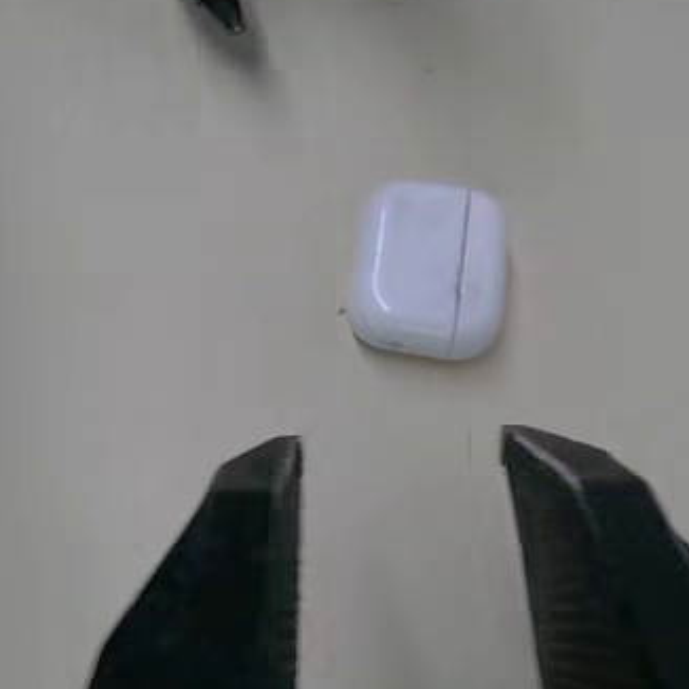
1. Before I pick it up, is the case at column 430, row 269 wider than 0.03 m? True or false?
true
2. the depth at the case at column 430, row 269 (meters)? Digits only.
0.233
